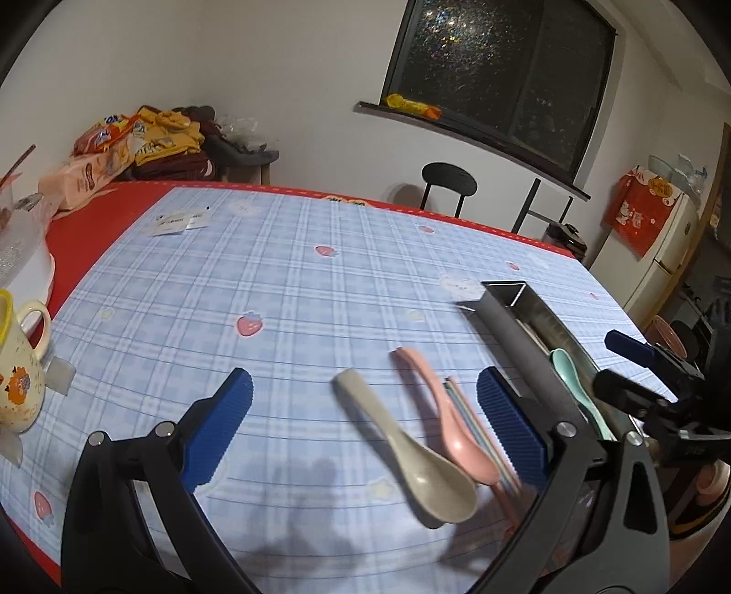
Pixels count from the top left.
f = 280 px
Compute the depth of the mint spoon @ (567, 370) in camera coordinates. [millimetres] 256
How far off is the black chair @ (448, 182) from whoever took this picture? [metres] 1.103
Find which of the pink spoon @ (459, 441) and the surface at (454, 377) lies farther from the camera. surface at (454, 377)
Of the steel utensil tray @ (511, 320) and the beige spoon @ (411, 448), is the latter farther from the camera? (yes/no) No
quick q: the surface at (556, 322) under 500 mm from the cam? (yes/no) Yes
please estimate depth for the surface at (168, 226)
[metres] 0.327
